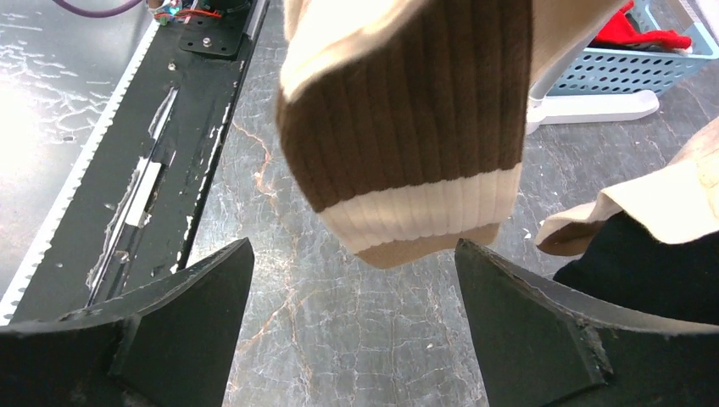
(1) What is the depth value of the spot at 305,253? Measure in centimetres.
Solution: 34.7 centimeters
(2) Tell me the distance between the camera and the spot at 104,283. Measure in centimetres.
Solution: 31.3 centimeters
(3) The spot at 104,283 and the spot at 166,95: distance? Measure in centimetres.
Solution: 21.3 centimeters
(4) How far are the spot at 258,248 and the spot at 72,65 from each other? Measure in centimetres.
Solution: 31.5 centimeters
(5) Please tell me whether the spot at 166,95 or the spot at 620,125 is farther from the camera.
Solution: The spot at 620,125
